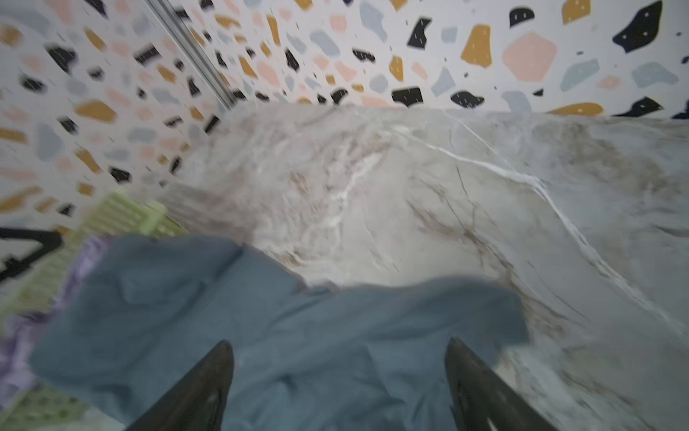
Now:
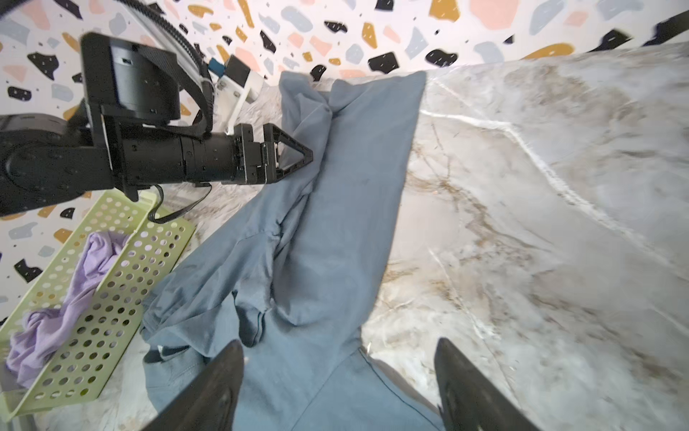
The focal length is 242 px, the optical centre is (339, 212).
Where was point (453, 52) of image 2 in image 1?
[480, 96]
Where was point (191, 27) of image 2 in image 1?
[216, 36]
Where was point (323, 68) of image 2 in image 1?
[345, 92]
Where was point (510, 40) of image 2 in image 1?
[540, 93]
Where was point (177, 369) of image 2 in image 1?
hidden
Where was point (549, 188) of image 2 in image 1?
[580, 255]
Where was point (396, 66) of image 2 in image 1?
[420, 101]
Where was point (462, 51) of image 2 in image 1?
[489, 96]
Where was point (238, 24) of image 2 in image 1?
[264, 40]
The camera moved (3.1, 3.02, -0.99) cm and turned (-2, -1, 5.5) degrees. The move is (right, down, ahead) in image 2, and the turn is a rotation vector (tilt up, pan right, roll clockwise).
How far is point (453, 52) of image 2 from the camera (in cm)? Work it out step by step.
Same point in image 1: (480, 96)
Lens distortion: small, but non-square pixels can throw off triangulation
Depth ≈ 37.7 cm
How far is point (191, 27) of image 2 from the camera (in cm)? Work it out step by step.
Same point in image 1: (216, 36)
Lens distortion: small, but non-square pixels can throw off triangulation
Depth ≈ 54.9 cm
